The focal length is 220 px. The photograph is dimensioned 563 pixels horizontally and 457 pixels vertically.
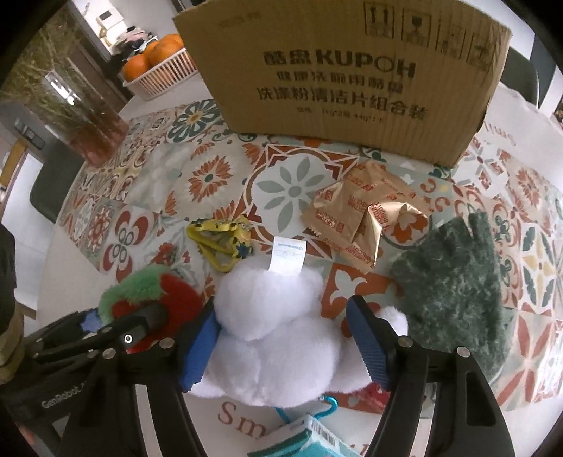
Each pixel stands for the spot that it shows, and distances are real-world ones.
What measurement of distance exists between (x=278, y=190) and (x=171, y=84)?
40.1cm

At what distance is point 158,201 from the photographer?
0.21m

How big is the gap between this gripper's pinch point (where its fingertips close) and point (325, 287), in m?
0.03

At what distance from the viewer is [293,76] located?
0.407 ft

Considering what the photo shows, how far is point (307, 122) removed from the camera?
0.17 meters

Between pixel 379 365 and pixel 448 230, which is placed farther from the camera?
pixel 448 230

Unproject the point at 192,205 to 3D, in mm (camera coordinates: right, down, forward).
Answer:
(-90, -36, 197)

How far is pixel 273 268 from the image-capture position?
4.11 inches

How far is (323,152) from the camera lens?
0.18 metres

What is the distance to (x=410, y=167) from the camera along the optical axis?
16.2cm

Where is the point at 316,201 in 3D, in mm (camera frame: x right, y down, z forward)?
(23, -29, 154)

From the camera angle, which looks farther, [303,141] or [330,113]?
[303,141]

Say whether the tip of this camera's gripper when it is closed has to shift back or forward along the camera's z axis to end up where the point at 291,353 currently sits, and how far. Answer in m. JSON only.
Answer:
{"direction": "back", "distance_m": 0.038}

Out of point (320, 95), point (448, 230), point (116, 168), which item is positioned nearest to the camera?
point (448, 230)

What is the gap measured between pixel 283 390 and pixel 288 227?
0.378 ft

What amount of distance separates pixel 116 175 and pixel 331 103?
1.108 ft

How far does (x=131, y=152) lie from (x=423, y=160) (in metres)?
0.41

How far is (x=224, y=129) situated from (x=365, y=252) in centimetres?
21.3

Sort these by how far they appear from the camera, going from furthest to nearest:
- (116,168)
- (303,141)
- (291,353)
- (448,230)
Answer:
(116,168)
(303,141)
(448,230)
(291,353)

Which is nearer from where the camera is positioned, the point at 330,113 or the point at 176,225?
the point at 330,113

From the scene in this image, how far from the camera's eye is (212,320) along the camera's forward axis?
0.317 ft

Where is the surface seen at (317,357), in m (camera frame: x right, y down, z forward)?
(0.016, 0.055, 0.093)

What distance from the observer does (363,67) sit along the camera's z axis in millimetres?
99

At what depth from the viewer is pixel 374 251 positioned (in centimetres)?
12.1

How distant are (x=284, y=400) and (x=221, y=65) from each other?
22.9 cm

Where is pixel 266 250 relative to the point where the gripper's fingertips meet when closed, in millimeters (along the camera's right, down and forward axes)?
(-15, -30, 37)

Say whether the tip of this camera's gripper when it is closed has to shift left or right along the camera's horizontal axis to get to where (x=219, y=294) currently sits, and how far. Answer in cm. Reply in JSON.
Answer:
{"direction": "left", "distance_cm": 3.4}
